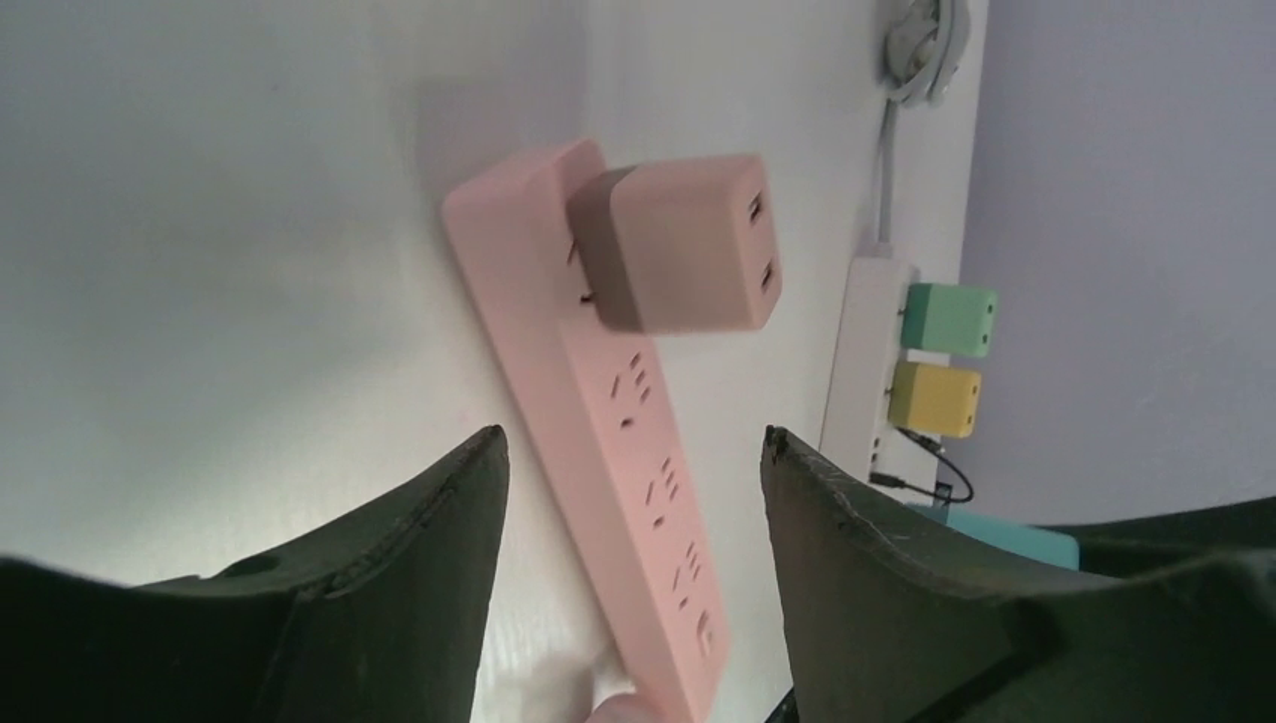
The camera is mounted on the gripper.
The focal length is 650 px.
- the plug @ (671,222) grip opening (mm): 49
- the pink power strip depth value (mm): 178
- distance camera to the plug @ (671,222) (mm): 151
